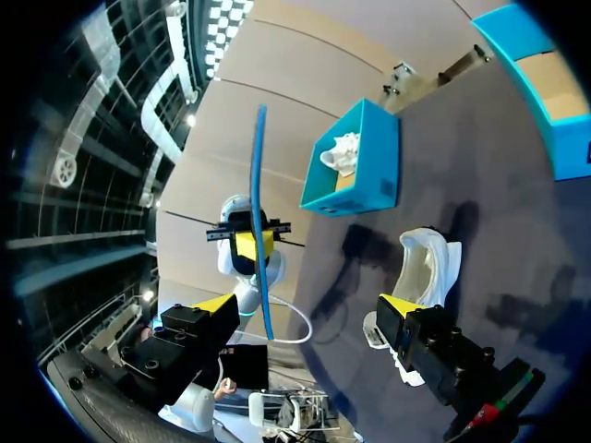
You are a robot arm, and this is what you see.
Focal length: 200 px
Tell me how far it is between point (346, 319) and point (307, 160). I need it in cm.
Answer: 170.7
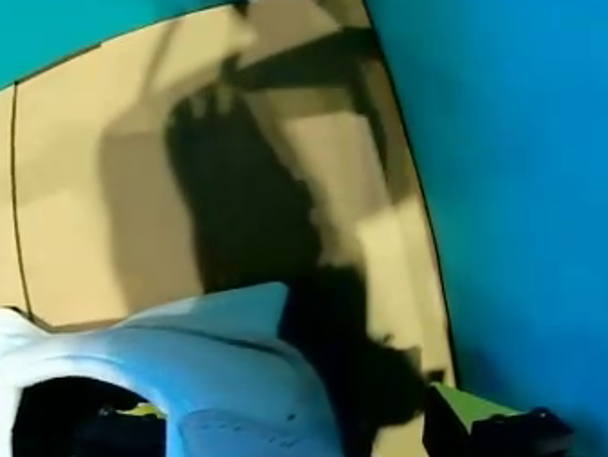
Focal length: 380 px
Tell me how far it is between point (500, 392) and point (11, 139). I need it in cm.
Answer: 27.8
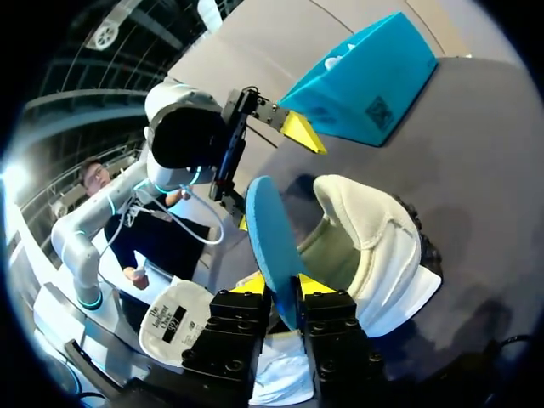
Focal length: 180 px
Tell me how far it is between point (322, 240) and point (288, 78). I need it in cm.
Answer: 175.1
